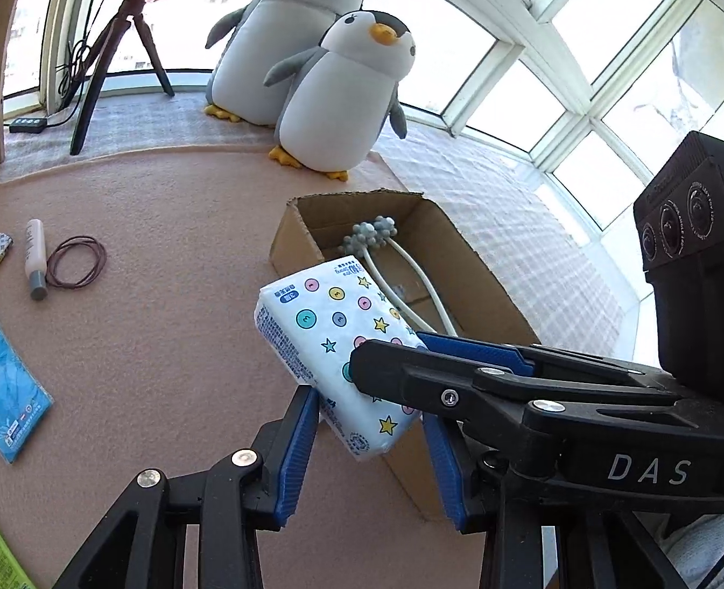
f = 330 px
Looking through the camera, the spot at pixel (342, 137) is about three hundred forty-two millimetres away.
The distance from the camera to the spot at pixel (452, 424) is ninety millimetres.
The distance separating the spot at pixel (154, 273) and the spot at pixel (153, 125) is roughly two hundred forty-six millimetres.
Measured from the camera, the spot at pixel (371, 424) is one hundred twelve millimetres away.
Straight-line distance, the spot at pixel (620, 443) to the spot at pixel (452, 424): fifty-three millimetres.
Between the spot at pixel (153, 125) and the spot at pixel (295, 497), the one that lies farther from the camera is the spot at pixel (153, 125).
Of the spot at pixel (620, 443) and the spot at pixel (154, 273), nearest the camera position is the spot at pixel (620, 443).
